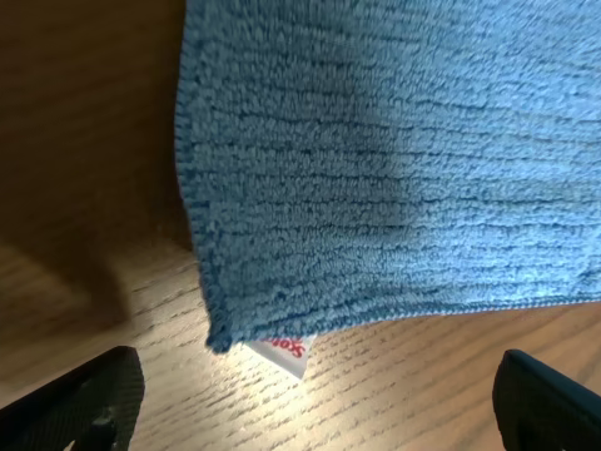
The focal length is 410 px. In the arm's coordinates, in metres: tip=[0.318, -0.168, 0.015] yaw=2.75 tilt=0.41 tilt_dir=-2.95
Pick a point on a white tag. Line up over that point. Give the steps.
White tag: at (284, 351)
Spot straight below the gripper: (284, 327)
Error right in the picture ~ 0.000 m
Error up in the picture ~ -0.008 m
Picture right, in the arm's axes = (cos(yaw), sin(yaw)) = (cos(2.75), sin(2.75)) = (-0.924, 0.382)
Picture up, in the arm's axes = (-sin(yaw), cos(yaw)) = (-0.382, -0.924)
Move = error right * picture right + error up * picture up = 0.000 * (-0.924, 0.382) + (-0.008) * (-0.382, -0.924) = (0.003, 0.007) m
Goal = tip + move = (0.318, -0.168) + (0.003, 0.007) = (0.321, -0.161) m
Distance to move = sqrt(0.003**2 + 0.007**2) = 0.008 m
Already lined up (within 0.02 m)? 0.008 < 0.02, so yes
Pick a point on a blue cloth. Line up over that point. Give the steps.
Blue cloth: at (443, 152)
Spot straight below the gripper: (284, 327)
Error right in the picture ~ 0.050 m
Error up in the picture ~ 0.049 m
Picture right, in the arm's axes = (cos(yaw), sin(yaw)) = (cos(2.75), sin(2.75)) = (-0.924, 0.382)
Picture up, in the arm's axes = (-sin(yaw), cos(yaw)) = (-0.382, -0.924)
Move = error right * picture right + error up * picture up = 0.050 * (-0.924, 0.382) + 0.049 * (-0.382, -0.924) = (-0.065, -0.026) m
Goal = tip + move = (0.318, -0.168) + (-0.065, -0.026) = (0.253, -0.194) m
Distance to move = sqrt((-0.065)**2 + (-0.026)**2) = 0.070 m
Already lined up (within 0.02 m)? 0.070 >= 0.02, so no
